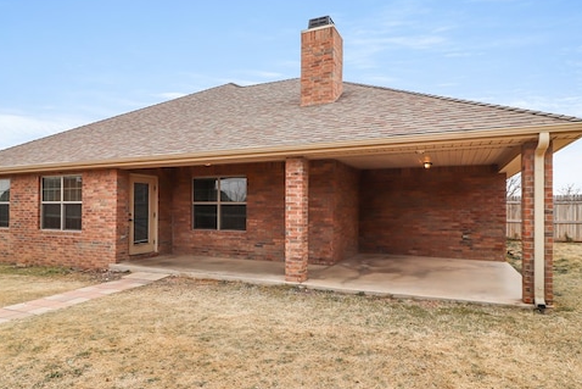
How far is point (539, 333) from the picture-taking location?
4605 mm

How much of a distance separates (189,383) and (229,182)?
7.20 m

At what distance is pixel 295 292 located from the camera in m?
6.69

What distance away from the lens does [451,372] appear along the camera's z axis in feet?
11.5

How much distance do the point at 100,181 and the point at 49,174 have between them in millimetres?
1925

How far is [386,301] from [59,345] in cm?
468

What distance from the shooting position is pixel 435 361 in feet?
12.3

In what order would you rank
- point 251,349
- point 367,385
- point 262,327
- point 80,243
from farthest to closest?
point 80,243 → point 262,327 → point 251,349 → point 367,385

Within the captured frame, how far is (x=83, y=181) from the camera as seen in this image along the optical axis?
9021 millimetres

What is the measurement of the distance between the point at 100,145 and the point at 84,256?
9.71 ft

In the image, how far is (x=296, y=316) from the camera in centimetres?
527

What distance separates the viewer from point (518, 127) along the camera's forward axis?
542cm

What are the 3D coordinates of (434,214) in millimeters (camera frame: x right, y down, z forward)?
(3966, 554, 10370)

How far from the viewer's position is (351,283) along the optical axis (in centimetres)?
698

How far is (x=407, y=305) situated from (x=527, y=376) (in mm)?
2401

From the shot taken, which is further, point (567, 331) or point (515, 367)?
point (567, 331)

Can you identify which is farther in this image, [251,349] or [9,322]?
[9,322]

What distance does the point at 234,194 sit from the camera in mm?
10013

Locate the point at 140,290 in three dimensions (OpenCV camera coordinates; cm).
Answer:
(-285, 182, 676)

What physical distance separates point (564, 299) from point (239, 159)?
20.5 ft

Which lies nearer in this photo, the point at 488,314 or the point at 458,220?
the point at 488,314

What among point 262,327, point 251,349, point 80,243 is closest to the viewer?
point 251,349

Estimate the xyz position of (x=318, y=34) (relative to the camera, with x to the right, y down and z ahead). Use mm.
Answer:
(655, -3901, 9179)
